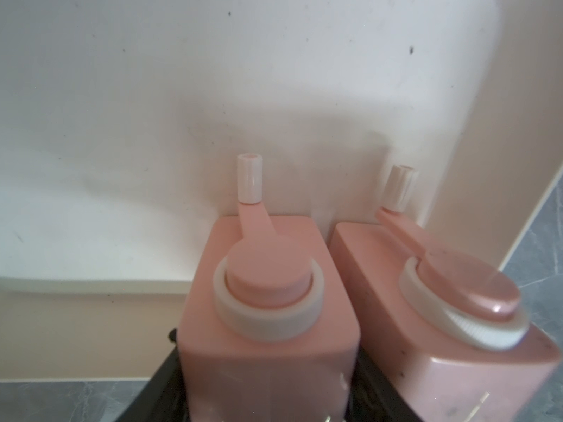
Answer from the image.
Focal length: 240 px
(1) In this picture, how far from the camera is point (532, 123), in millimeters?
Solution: Around 97mm.
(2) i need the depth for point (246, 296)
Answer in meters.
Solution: Maybe 0.065m.
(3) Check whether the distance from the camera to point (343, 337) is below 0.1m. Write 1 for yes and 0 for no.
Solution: 1
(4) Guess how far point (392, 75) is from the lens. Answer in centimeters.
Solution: 10.7cm, roughly.
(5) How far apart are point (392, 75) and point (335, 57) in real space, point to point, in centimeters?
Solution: It's about 2.7cm.
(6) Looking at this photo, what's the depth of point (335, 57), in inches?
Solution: Estimated at 4.0in.
